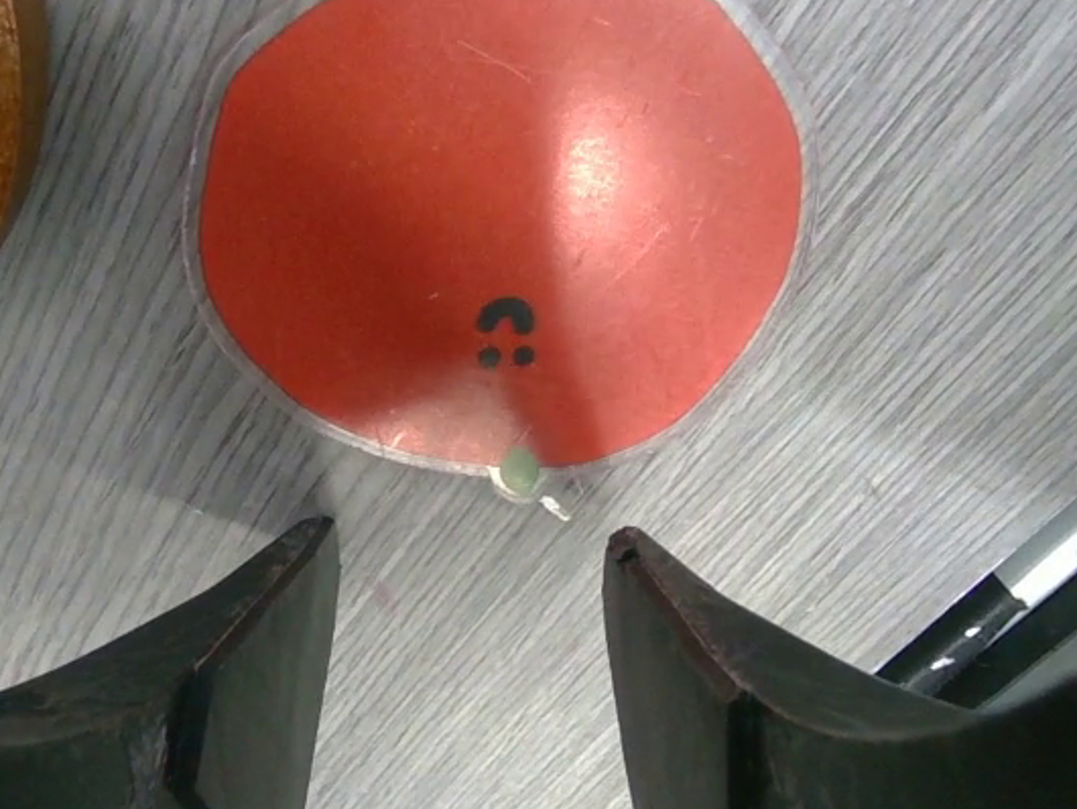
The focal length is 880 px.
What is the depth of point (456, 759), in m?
0.190
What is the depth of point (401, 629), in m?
0.166
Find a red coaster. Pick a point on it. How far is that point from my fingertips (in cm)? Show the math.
Where the fingertips would meet: at (467, 546), depth ~ 14.9 cm
Red coaster: at (504, 183), depth ~ 11.9 cm
Ahead = object depth - fingertip depth = 11.9 - 14.9 = -3.0 cm
Right of the fingertips ~ 0.6 cm
Down from the fingertips ~ -5.3 cm
Total distance = sqrt(ahead**2 + right**2 + down**2) = sqrt((-3.0)**2 + 0.6**2 + (-5.3)**2) = 6.1 cm
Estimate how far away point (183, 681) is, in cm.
8.1
